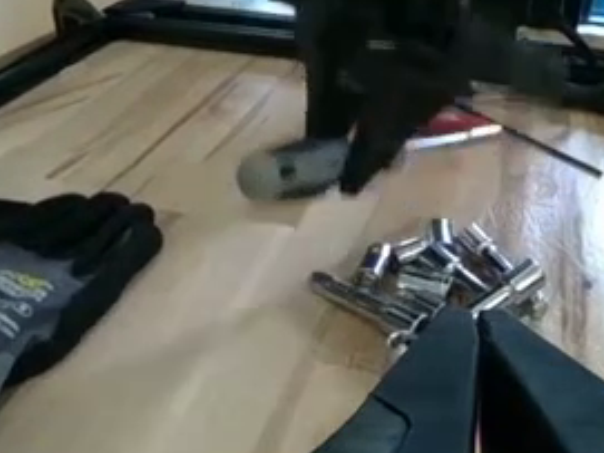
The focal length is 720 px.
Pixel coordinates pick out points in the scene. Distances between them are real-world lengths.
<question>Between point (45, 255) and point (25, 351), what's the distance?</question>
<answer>Just about 69 millimetres.</answer>
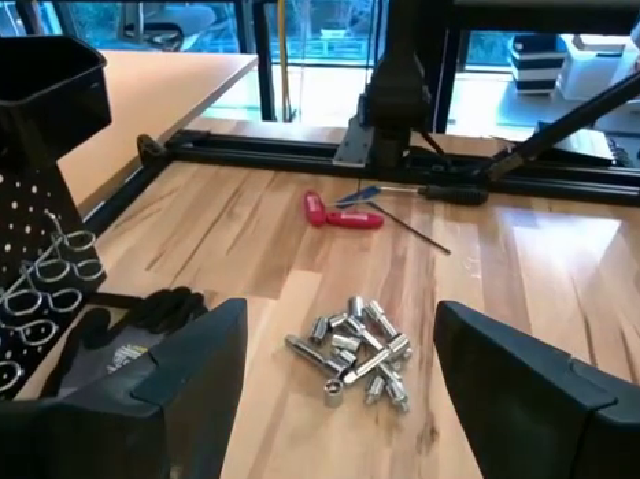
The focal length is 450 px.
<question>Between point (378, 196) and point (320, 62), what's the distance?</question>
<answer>Just about 2993 millimetres.</answer>
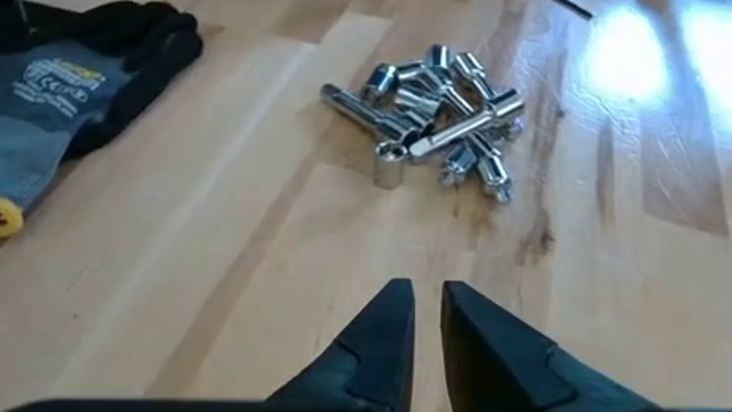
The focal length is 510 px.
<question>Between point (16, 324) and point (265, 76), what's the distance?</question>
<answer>Just about 198 millimetres.</answer>
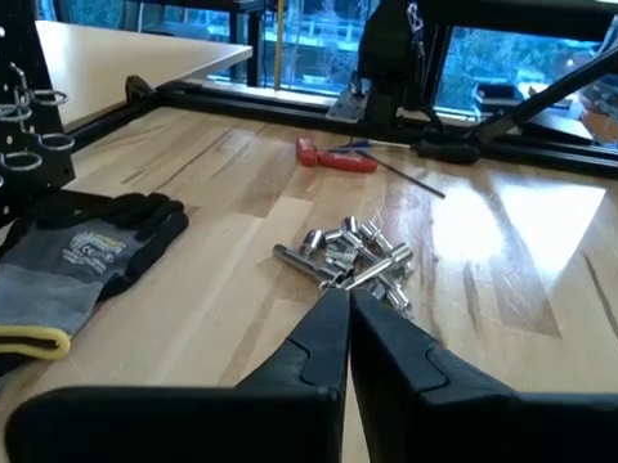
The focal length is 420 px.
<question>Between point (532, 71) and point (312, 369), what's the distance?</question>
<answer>Just about 3767 millimetres.</answer>
